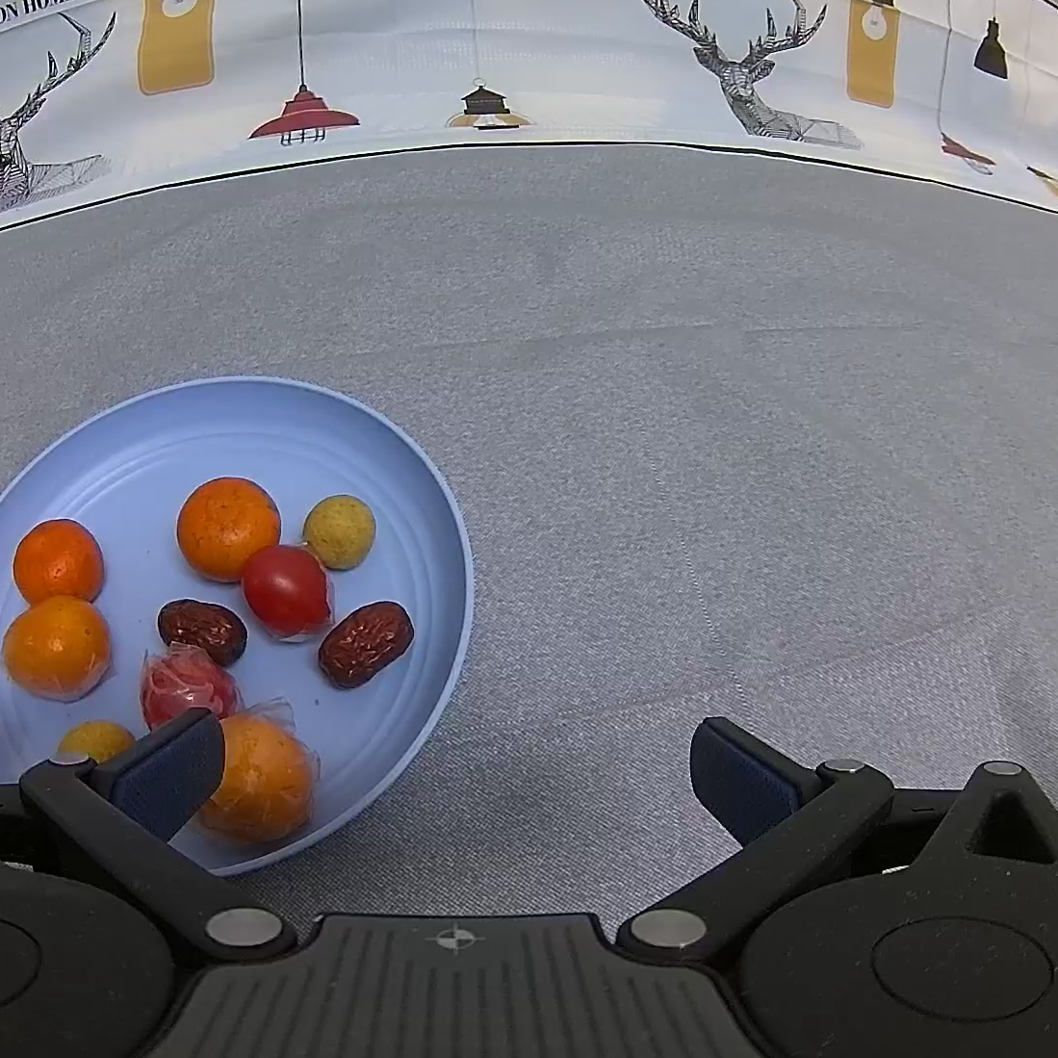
The breadth of the orange seen at (231,519) is about 3.7 centimetres.
The distance of the orange seen at (231,519) from the light blue plate seen at (124,472) is about 7.6 centimetres.
In the comparison between the orange seen at (231,519) and the grey cloth seen at (840,463), the closer to the camera is the orange.
From the viewpoint of this photo, the light blue plate is 27.8 centimetres away.
